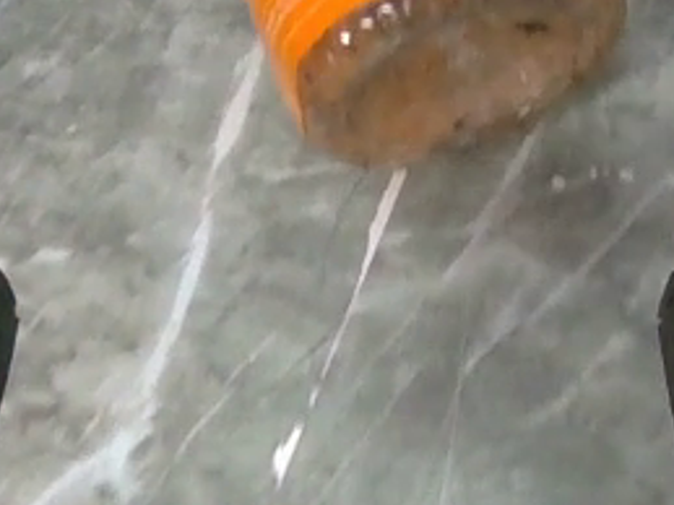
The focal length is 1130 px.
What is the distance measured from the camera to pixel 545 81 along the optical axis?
0.682 feet

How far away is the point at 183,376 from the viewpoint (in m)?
0.237

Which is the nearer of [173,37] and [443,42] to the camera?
[443,42]

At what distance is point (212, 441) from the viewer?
0.765 feet

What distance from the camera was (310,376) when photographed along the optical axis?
9.02 inches

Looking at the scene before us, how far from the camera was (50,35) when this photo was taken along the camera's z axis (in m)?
0.260

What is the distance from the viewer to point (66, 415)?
24.3cm

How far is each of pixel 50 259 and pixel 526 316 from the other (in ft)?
0.344

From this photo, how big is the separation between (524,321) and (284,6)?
7.8 cm

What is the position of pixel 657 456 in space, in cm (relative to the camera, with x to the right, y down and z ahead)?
(5.9, 3.7, 20.8)

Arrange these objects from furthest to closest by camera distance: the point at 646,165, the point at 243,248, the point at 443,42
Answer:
the point at 243,248, the point at 646,165, the point at 443,42

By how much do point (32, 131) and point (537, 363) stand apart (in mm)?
124

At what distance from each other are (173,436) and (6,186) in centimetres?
7.0

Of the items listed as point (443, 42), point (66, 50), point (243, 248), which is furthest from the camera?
point (66, 50)

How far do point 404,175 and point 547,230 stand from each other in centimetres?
3.1

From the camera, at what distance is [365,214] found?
0.231 metres

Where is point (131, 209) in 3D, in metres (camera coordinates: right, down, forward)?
(-0.044, -0.010, 0.247)

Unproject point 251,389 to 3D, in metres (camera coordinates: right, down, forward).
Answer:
(-0.017, 0.027, 0.232)

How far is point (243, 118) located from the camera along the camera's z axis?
0.243 metres

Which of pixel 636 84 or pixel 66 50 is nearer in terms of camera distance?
pixel 636 84

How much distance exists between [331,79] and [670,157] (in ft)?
0.240

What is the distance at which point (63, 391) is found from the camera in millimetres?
244
